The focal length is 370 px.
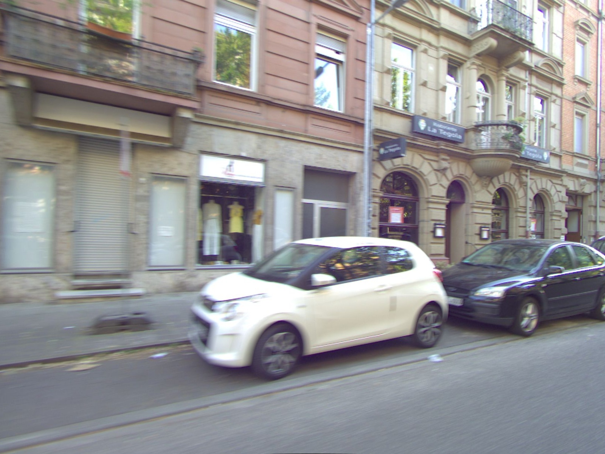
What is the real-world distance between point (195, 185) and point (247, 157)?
4.88 feet

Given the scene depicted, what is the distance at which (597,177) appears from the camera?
704 inches

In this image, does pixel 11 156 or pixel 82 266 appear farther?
pixel 82 266

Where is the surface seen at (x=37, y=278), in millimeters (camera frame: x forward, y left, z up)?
(7173, 4986, -934)

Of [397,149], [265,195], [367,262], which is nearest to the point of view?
[367,262]

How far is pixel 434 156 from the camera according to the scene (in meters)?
12.6

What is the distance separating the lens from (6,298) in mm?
6933

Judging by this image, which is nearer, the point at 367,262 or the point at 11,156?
the point at 367,262

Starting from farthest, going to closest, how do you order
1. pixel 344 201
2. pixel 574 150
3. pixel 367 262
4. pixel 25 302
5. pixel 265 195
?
pixel 574 150 > pixel 344 201 > pixel 265 195 > pixel 25 302 > pixel 367 262

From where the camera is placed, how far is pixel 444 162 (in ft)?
41.1

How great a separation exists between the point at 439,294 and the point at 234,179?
18.6 feet

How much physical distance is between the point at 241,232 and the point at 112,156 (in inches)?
168

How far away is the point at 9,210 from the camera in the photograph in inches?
282

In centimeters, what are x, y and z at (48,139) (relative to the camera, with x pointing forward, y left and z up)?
(732, 487, 161)

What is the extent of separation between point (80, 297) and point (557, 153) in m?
18.9

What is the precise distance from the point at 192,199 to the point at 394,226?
7.65 m

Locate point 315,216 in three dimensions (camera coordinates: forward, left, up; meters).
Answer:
(10.54, -0.39, 0.29)

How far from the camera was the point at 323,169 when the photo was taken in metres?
10.7

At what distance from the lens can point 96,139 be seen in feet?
26.2

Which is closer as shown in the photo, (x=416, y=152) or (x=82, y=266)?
(x=82, y=266)

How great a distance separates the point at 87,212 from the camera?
7.90 m

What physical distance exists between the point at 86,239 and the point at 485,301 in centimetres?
772

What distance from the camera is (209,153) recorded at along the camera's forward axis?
8.79m
